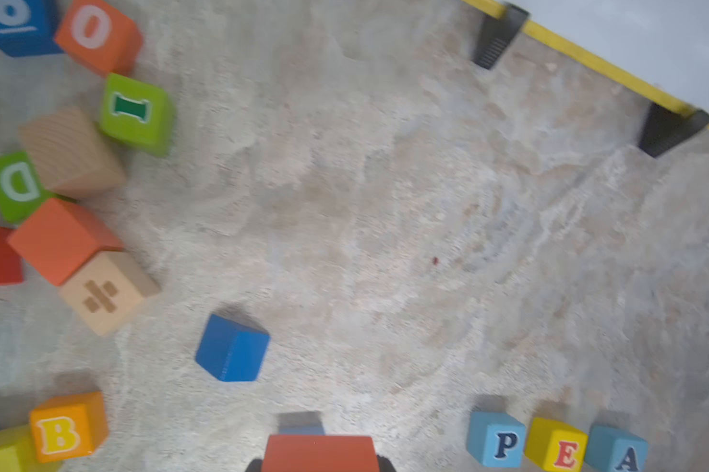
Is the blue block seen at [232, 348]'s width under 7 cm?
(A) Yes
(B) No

(A)

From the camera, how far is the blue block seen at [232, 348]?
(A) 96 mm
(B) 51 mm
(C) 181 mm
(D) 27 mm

(C)

